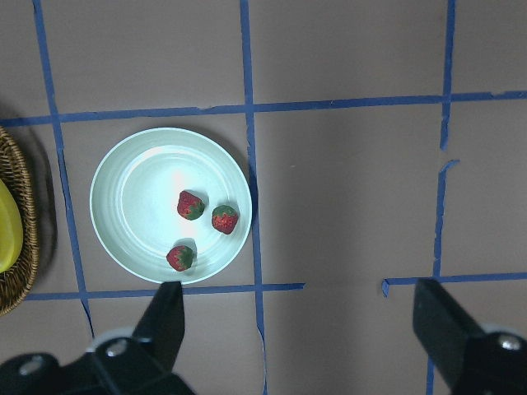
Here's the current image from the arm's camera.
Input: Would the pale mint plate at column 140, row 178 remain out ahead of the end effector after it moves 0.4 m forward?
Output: No
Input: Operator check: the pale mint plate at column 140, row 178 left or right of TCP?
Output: Left
